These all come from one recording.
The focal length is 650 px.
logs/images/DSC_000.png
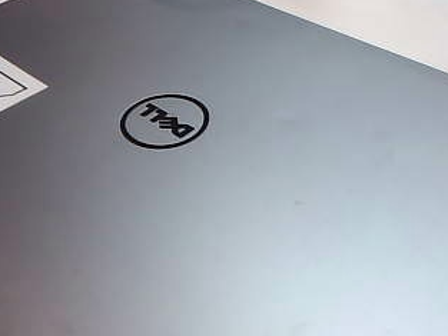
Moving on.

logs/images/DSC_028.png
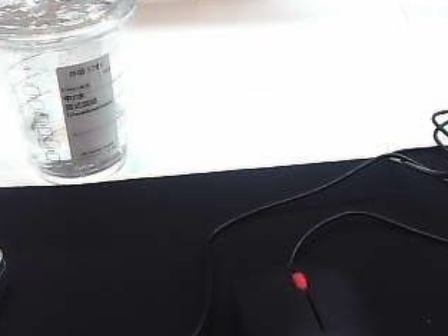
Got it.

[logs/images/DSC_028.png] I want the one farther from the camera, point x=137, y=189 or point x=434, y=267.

Point x=137, y=189, it's more distant.

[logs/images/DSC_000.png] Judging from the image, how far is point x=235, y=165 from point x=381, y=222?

roughly 2.5 inches

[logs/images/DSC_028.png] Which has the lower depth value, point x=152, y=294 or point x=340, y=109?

Point x=152, y=294 is the nearer one.

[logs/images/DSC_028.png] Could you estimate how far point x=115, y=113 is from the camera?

Point x=115, y=113 sits about 15.4 inches away.

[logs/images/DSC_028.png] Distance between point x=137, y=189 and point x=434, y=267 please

~6.6 inches

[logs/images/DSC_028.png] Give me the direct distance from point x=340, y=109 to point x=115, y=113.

6.5 inches

